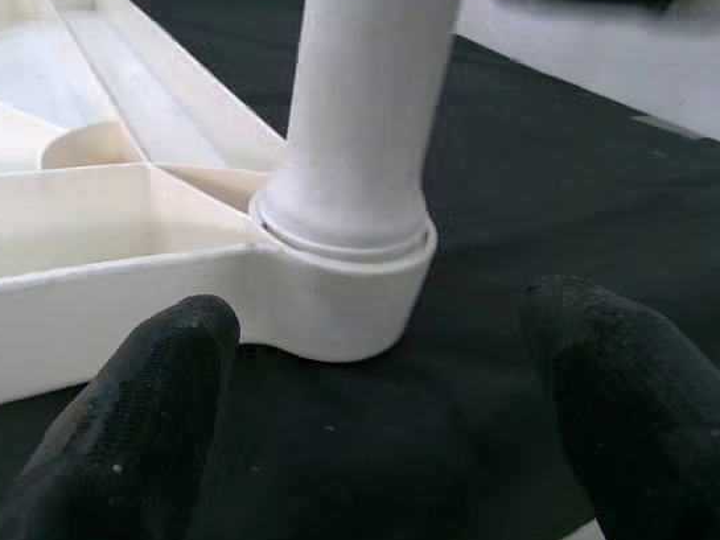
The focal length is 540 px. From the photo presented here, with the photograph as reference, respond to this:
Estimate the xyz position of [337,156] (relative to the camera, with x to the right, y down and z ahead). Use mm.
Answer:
(-5, -28, 133)

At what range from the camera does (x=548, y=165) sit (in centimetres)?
35.0

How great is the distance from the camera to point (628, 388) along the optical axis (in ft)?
0.225

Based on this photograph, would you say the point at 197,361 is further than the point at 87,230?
No

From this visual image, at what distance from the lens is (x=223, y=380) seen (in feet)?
0.307

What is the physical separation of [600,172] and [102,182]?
1.037 ft

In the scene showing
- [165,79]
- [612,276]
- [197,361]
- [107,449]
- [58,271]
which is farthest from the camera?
[165,79]

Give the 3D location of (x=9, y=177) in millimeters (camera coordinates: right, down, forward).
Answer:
(-97, -26, 145)

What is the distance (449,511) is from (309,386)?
0.164 feet

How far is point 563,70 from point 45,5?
0.503m

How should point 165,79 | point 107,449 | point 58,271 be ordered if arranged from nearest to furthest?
point 107,449 < point 58,271 < point 165,79

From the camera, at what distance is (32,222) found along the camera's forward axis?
0.153 metres

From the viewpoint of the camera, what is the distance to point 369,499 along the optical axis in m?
0.133

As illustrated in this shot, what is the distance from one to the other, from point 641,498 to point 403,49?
0.096 meters

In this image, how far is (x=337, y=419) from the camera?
14.9 centimetres

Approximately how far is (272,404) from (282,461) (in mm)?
18

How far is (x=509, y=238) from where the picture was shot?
255mm

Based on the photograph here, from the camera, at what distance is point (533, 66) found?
622mm

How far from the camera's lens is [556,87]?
534 millimetres

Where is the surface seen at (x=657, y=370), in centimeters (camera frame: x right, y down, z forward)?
(3.7, 1.2, 6.7)

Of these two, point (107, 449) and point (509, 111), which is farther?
point (509, 111)

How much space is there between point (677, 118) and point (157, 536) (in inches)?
22.93

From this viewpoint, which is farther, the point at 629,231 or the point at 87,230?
the point at 629,231
